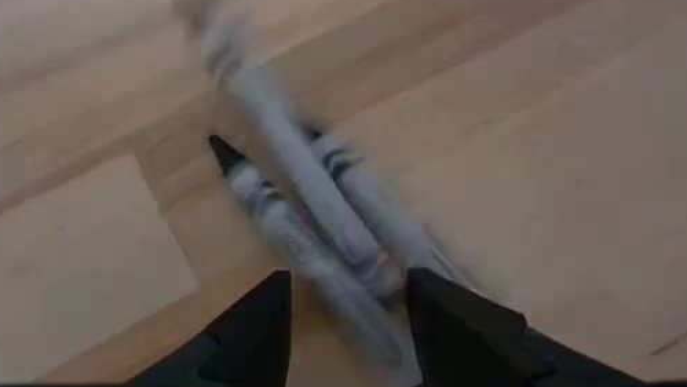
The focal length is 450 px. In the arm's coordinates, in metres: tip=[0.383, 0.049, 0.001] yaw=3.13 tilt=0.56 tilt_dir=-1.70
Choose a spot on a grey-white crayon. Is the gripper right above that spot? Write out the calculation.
Grey-white crayon: at (380, 339)
Where the gripper would land: (353, 289)
Gap right in the image ≈ 0.007 m
Gap up in the image ≈ -0.013 m
Image right, in the arm's axes = (cos(yaw), sin(yaw)) = (cos(3.13), sin(3.13)) = (-1.000, 0.012)
Image up, in the arm's axes = (-sin(yaw), cos(yaw)) = (-0.012, -1.000)
Move = gap right × image right + gap up × image up = 0.007 × (-1.000, 0.012) + (-0.013) × (-0.012, -1.000) = (-0.007, 0.013) m
New position = tip + move = (0.383, 0.049) + (-0.007, 0.013) = (0.376, 0.062) m
Distance to move = √((-0.007)² + 0.013²) = 0.015 m
Lined up (within 0.02 m)? 0.015 < 0.02, so yes
